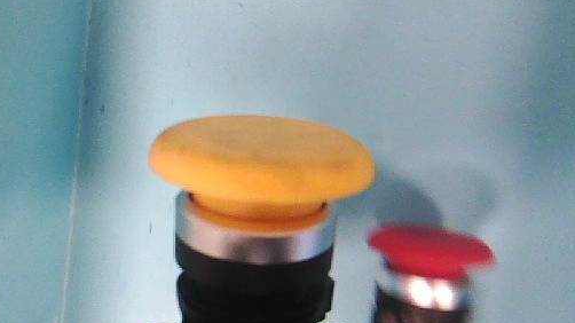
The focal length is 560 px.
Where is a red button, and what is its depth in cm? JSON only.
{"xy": [428, 251], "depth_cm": 16.4}
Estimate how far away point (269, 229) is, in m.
0.093
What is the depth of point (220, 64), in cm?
19.6
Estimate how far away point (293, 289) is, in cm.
9.7
